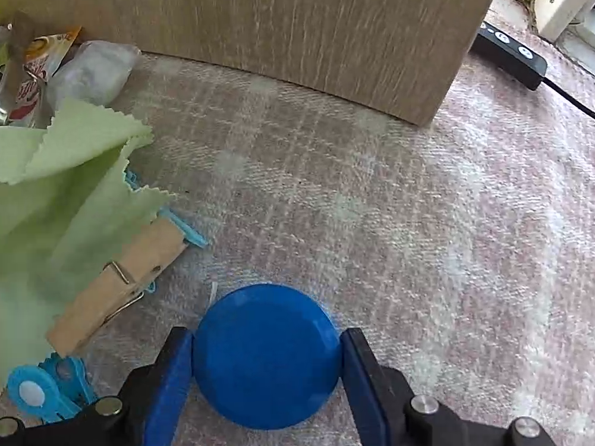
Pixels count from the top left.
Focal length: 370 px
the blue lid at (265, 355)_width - 4.3 centimetres.
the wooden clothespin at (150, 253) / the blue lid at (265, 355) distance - 4.4 centimetres.
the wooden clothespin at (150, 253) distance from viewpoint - 10.3 centimetres.
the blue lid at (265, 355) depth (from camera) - 10.1 centimetres.
